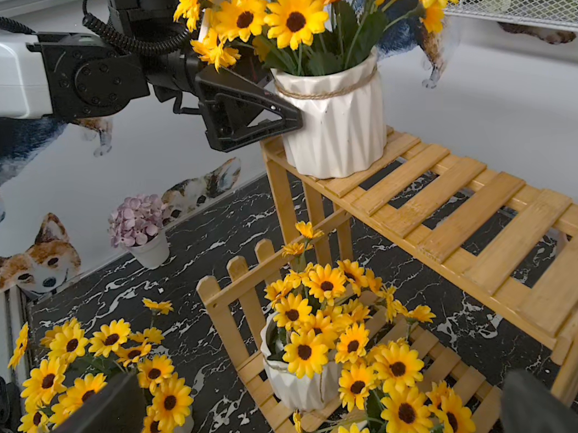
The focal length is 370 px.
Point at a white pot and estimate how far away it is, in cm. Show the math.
Pixel: (339, 140)
Edges: (326, 75), (342, 176)
Span in the image = √((342 − 326)² + (176 − 75)²) = 102 px
Real span ≈ 7.7 cm
Depth = focal length × real span ÷ span in the image = 370 × 7.7 ÷ 102 = 27.9 cm
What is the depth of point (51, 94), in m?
0.298
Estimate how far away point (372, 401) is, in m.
0.311
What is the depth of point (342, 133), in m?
0.286
